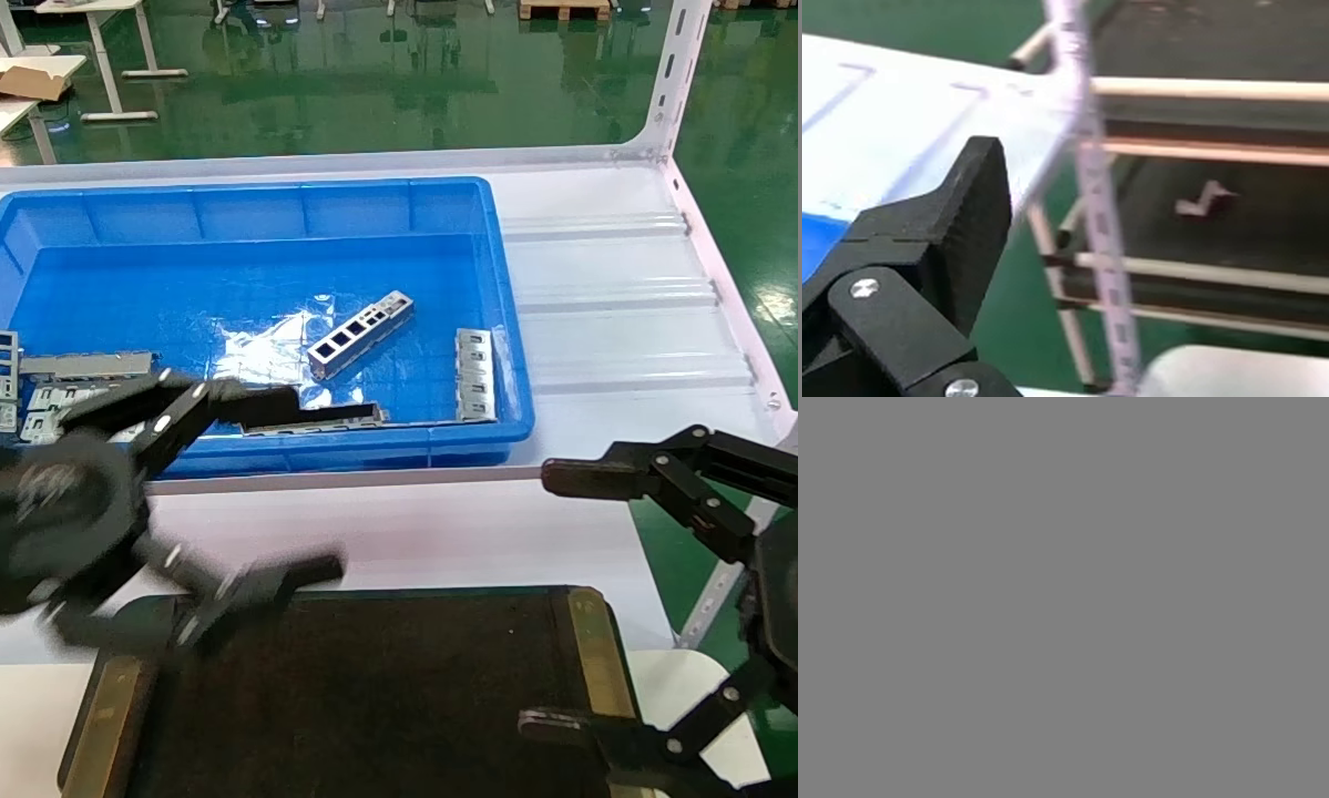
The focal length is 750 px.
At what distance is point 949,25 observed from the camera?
12.792 feet

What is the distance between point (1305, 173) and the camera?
5.181ft

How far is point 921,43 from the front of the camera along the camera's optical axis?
148.45 inches

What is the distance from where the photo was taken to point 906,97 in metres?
0.693

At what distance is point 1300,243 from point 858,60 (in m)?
0.946

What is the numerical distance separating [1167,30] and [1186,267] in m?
0.459

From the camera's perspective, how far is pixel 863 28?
3.936 metres

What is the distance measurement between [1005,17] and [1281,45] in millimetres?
2808

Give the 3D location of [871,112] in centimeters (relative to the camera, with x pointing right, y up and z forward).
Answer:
(-16.3, 7.6, 68.2)

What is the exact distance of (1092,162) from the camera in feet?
2.259

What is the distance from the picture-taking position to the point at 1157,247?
4.847ft

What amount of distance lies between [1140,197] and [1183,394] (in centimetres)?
87.7

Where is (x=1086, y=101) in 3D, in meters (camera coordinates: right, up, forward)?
(0.019, 0.083, 0.647)

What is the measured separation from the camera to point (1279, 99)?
112.6 cm

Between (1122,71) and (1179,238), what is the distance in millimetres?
358

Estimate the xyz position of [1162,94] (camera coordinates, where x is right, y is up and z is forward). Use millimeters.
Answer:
(149, 159, 1143)

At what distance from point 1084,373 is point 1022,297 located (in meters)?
0.403

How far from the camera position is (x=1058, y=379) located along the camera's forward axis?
1.837 m
